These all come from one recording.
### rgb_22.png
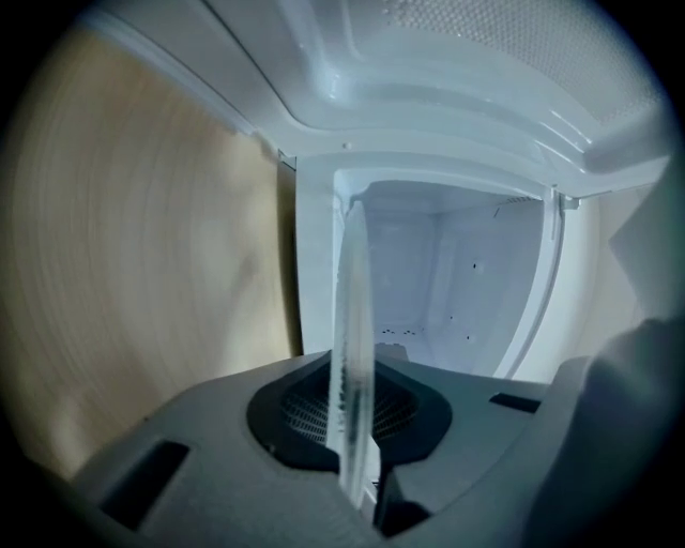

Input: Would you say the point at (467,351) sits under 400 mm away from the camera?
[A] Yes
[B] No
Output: [A]
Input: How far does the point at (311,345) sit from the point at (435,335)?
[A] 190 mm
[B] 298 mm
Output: [B]
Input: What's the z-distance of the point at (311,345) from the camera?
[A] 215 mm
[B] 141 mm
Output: [B]
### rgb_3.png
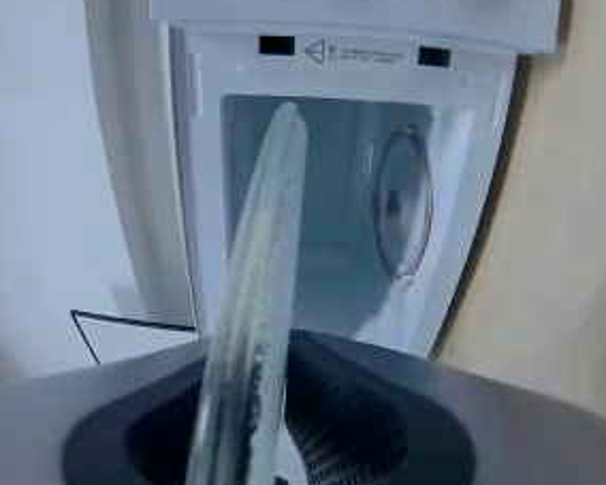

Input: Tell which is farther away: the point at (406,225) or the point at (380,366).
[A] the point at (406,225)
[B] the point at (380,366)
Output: [A]
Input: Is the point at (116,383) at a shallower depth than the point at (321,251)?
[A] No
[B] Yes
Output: [B]
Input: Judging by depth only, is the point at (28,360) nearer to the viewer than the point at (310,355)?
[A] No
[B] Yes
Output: [A]
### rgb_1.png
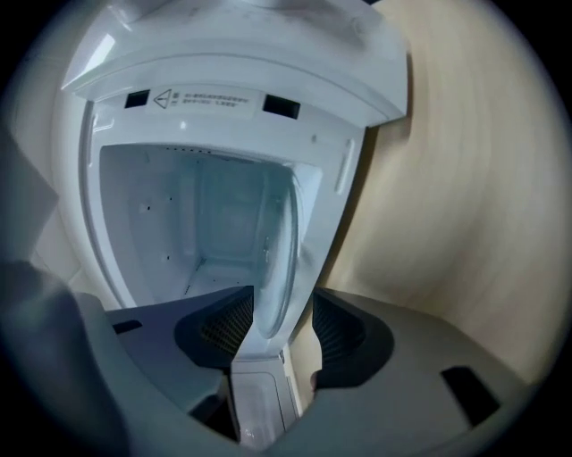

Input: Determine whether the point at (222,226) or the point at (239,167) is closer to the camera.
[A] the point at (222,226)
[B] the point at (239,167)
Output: [B]
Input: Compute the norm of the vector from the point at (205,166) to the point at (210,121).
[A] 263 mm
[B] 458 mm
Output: [A]
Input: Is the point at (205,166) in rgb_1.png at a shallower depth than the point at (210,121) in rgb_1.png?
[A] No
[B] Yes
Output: [A]
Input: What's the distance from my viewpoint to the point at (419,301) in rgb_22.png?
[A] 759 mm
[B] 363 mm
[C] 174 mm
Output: [B]
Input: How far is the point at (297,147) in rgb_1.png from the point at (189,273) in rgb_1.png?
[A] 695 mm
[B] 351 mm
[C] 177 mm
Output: [B]
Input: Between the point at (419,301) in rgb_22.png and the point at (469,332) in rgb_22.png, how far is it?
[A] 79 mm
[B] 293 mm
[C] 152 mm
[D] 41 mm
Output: [C]
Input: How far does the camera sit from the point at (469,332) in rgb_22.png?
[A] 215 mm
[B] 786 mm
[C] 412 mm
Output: [A]
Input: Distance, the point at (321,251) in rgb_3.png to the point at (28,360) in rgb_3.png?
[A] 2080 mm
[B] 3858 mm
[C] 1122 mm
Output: [A]
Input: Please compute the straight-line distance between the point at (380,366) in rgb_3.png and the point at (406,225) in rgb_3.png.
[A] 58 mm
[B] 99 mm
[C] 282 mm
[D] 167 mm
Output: [C]
